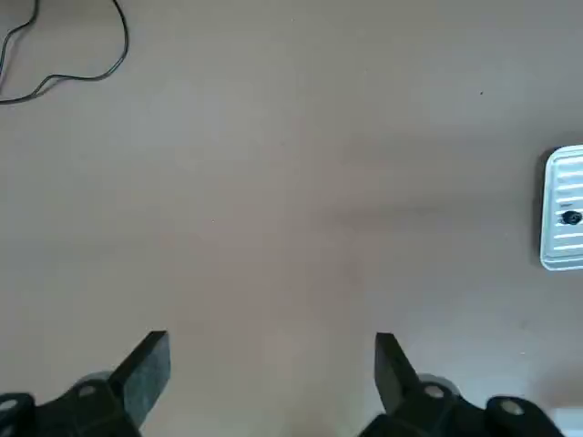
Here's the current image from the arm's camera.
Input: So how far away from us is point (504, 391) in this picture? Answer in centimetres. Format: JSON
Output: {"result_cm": 64.0}
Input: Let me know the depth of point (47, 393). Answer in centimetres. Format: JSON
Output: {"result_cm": 67.5}
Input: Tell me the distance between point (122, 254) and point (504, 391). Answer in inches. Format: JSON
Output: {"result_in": 28.5}
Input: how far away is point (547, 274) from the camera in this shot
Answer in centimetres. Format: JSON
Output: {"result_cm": 58.1}
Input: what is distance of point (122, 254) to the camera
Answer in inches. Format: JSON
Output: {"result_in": 23.5}
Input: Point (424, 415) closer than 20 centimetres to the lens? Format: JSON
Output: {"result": true}
